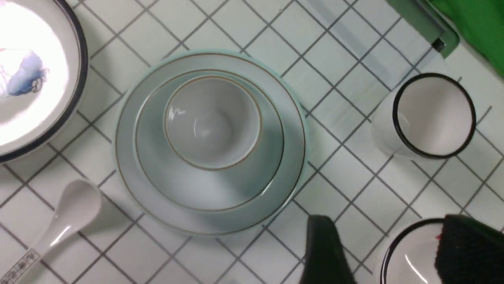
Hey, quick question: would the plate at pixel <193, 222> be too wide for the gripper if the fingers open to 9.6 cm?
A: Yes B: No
A
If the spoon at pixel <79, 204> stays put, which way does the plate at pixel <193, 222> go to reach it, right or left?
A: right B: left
B
